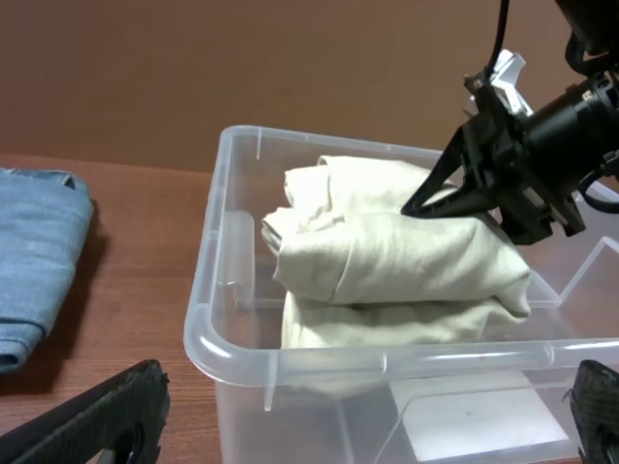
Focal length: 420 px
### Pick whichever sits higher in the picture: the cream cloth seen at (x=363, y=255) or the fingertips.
The cream cloth seen at (x=363, y=255).

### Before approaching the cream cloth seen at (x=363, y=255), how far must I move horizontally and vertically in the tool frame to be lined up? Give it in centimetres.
Left: 0.5 centimeters; down: 4.0 centimeters.

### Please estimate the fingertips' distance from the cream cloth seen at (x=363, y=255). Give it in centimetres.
13.7 centimeters.

